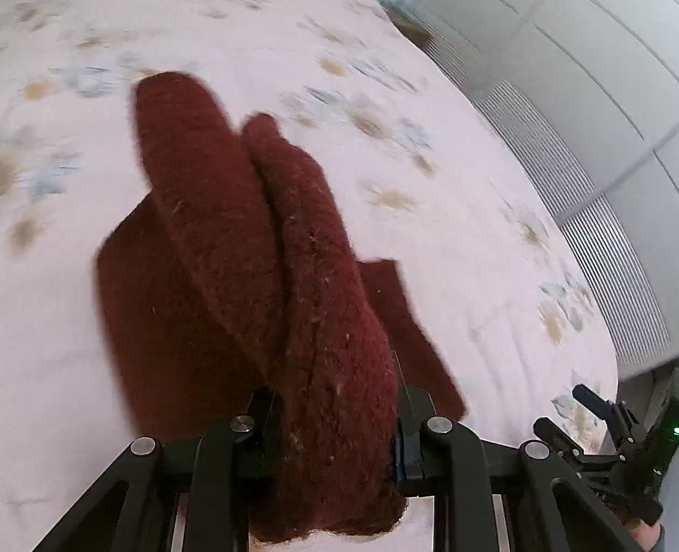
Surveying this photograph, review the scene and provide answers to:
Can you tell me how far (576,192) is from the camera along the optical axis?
1.068m

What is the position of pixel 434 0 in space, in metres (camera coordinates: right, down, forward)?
(0.531, -1.535, 1.318)

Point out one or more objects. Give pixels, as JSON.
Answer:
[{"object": "bedspread", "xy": [39, 341]}]

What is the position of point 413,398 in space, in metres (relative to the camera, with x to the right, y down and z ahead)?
(0.020, 0.034, 0.085)

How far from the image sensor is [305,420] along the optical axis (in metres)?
0.069

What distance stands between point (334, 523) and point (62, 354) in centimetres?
27.7

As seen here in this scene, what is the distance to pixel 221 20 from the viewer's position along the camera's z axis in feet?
1.774

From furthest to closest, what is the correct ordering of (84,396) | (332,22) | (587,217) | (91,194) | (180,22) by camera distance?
1. (587,217)
2. (332,22)
3. (180,22)
4. (91,194)
5. (84,396)

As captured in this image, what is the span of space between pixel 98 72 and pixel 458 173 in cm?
65.4

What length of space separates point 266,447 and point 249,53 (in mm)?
644

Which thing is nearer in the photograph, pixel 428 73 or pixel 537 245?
pixel 537 245

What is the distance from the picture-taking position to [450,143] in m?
0.597

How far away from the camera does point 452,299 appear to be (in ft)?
1.332

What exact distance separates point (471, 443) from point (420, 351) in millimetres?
280

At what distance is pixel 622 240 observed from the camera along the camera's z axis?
3.055ft

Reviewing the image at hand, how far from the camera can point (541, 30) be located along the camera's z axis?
3.090ft

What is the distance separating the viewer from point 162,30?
1.513 feet

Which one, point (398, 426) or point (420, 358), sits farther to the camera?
point (420, 358)
